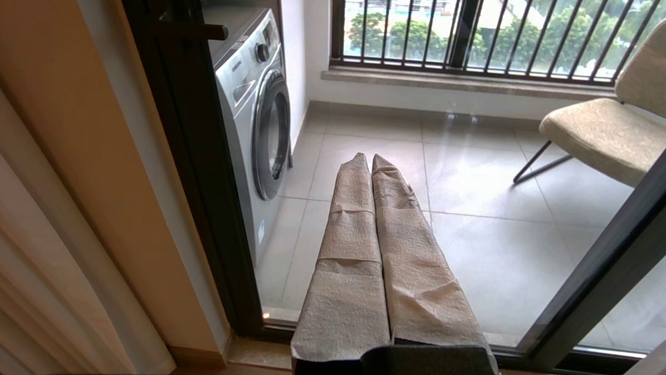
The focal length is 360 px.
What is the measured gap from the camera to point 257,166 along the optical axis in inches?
44.40

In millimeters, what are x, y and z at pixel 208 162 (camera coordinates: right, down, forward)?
(-249, -47, 729)

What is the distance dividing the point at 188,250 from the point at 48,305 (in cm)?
27.5

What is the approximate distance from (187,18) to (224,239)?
506 millimetres

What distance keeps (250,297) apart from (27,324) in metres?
0.49

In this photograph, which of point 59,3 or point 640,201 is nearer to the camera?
point 59,3

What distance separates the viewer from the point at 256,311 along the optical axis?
1.08 meters

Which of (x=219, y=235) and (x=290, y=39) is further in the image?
(x=290, y=39)

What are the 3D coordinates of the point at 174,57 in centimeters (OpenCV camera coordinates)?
(-25.6, -20.9, 58.9)

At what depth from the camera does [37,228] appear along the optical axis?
623 millimetres

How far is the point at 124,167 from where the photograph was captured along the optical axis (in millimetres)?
635

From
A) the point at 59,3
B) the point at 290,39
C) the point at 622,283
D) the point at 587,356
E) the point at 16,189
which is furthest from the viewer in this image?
the point at 290,39

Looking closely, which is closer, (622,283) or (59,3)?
(59,3)

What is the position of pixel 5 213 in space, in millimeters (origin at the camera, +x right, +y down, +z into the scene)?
(-524, 42, 581)

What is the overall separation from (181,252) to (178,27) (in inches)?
19.02

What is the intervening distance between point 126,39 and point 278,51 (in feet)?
2.64

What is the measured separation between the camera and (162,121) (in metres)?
0.67

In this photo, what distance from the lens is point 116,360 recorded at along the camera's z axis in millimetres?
894

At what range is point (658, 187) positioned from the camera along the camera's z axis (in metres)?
0.66

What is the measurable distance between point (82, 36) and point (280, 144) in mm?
956

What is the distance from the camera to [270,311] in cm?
123.6

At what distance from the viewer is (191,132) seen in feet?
2.25

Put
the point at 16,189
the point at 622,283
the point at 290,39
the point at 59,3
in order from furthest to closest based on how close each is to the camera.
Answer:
the point at 290,39 → the point at 622,283 → the point at 16,189 → the point at 59,3
